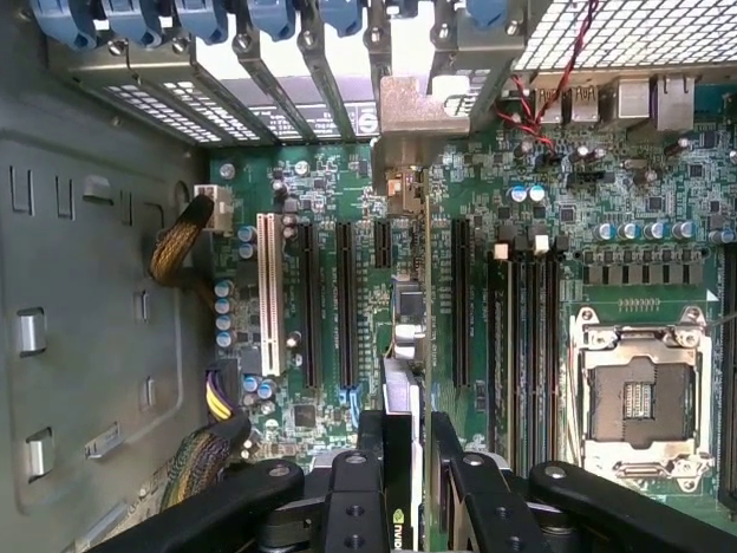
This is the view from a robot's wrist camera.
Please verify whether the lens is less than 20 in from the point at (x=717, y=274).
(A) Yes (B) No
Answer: A
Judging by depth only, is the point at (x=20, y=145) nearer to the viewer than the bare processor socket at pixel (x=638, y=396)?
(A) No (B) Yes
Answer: B
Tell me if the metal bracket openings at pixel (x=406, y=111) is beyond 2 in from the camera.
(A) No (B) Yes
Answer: B
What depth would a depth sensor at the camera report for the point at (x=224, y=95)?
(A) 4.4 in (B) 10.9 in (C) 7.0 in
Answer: C
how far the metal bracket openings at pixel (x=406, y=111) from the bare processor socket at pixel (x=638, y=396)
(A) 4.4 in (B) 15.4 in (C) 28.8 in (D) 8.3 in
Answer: D
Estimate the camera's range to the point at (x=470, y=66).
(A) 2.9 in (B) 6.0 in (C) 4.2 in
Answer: B
